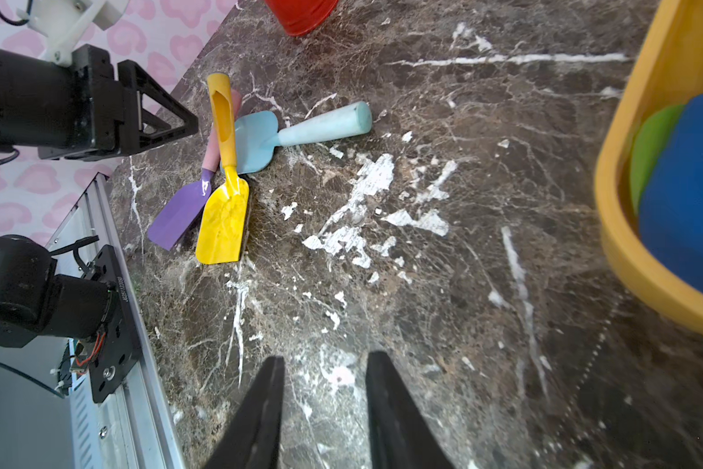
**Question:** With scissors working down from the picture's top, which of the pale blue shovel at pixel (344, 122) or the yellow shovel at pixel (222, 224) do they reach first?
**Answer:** The pale blue shovel.

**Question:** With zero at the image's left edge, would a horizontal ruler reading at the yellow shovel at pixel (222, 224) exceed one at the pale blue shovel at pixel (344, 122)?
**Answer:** No.

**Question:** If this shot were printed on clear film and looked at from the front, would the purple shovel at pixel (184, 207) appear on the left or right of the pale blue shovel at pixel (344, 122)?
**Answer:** Left.

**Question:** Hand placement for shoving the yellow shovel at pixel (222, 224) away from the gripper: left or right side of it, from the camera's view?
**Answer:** Right.

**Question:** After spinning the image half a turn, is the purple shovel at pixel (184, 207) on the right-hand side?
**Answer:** Yes.

